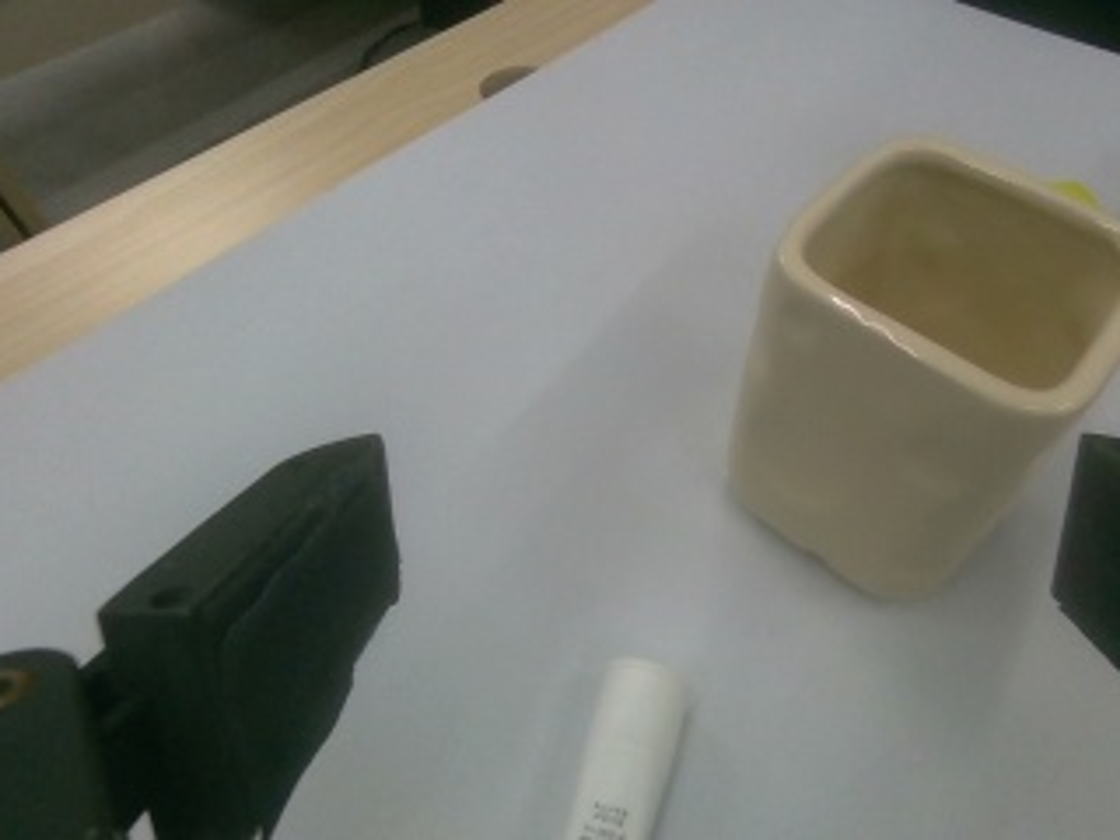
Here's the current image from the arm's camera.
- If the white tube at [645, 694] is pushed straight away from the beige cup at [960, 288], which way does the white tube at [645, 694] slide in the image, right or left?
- left
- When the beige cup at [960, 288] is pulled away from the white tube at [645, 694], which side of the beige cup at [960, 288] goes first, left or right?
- right
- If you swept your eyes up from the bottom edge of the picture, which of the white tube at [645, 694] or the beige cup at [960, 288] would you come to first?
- the white tube
